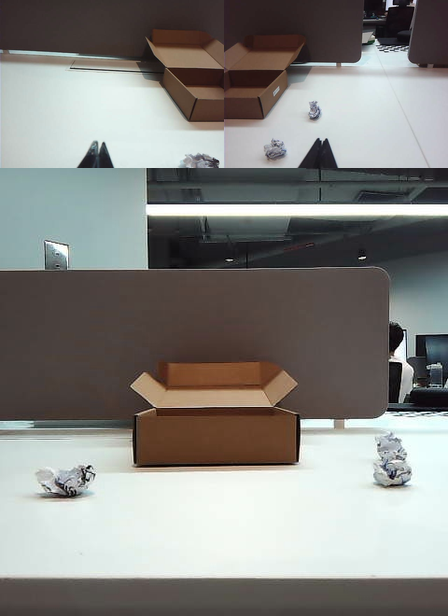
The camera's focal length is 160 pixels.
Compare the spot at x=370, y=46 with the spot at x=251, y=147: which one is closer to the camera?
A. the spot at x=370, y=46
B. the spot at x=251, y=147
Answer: B. the spot at x=251, y=147
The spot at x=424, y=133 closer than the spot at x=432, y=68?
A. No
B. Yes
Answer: B. Yes
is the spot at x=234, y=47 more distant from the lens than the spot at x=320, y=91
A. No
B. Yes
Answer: B. Yes
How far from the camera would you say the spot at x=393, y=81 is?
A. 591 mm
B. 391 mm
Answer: A. 591 mm
